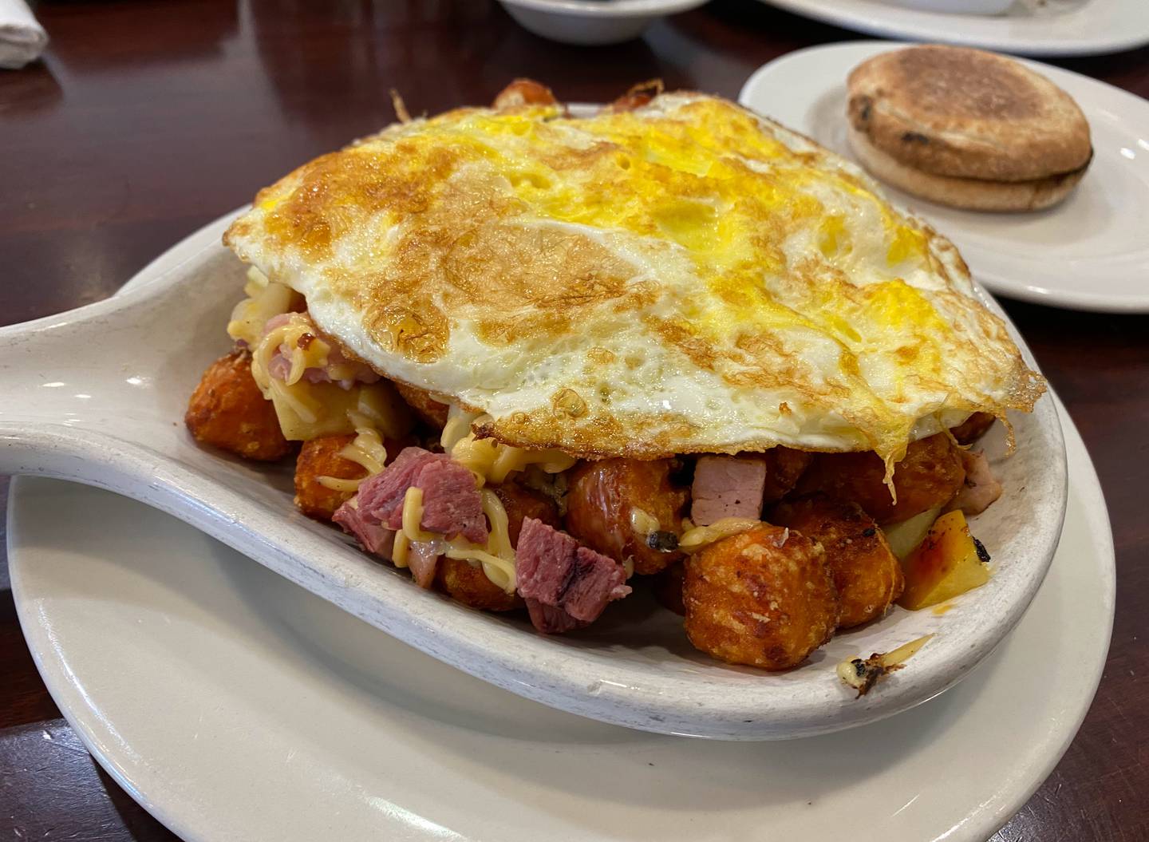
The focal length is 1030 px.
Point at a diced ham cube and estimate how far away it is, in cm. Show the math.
Pixel: (728, 488)
Edges: (691, 507), (765, 468)
Apparent size = √((765 - 691)² + (507 - 468)²) = 84 px
True size ≈ 1.6 cm
Depth = focal length · true size / apparent size = 1030 · 1.6 / 84 = 19.6 cm
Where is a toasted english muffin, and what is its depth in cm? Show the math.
Pixel: (966, 127)
Edges: (849, 94), (1088, 161)
Apparent size = √((1088 - 849)² + (161 - 94)²) = 248 px
True size ≈ 8.5 cm
Depth = focal length · true size / apparent size = 1030 · 8.5 / 248 = 35.3 cm
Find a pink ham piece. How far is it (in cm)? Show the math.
Pixel: (436, 507)
Edges: (334, 520), (482, 497)
Apparent size = √((482 - 334)² + (520 - 497)²) = 150 px
True size ≈ 2.8 cm
Depth = focal length · true size / apparent size = 1030 · 2.8 / 150 = 19.2 cm
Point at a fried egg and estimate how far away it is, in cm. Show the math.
Pixel: (639, 282)
Edges: (242, 219), (1041, 381)
Apparent size = √((1041 - 242)² + (381 - 219)²) = 815 px
True size ≈ 16.2 cm
Depth = focal length · true size / apparent size = 1030 · 16.2 / 815 = 20.5 cm
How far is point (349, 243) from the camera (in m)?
0.20
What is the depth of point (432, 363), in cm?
18.8
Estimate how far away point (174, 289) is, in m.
0.23
